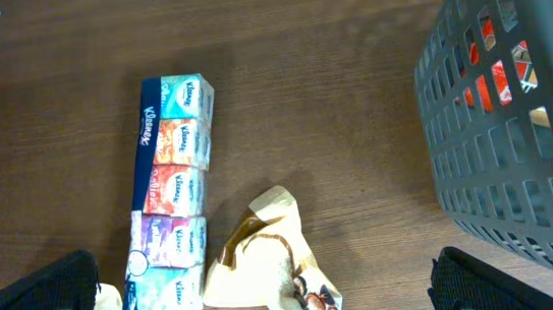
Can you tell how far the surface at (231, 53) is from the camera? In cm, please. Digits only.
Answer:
44.5
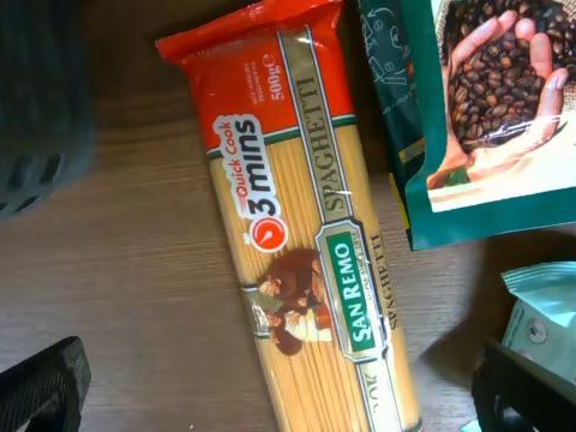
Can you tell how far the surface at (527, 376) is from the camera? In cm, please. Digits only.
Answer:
7.5
